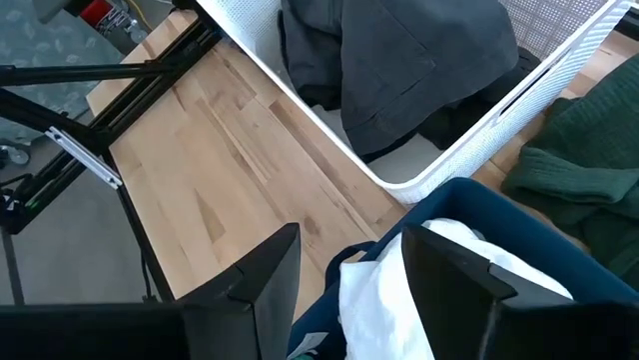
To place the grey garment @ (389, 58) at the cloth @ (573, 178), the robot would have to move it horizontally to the right in the image.
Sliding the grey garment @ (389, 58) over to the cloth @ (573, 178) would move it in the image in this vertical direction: down.
